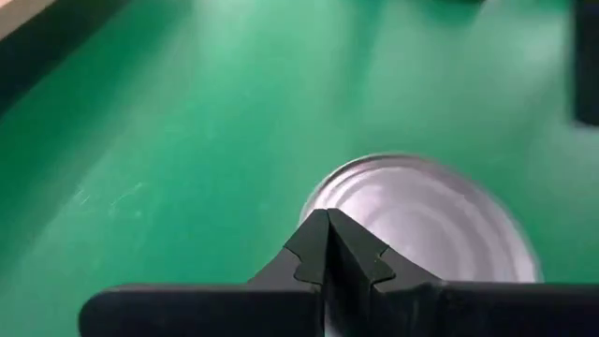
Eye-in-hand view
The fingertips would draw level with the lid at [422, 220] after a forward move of 1.5 centimeters.
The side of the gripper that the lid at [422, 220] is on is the right.
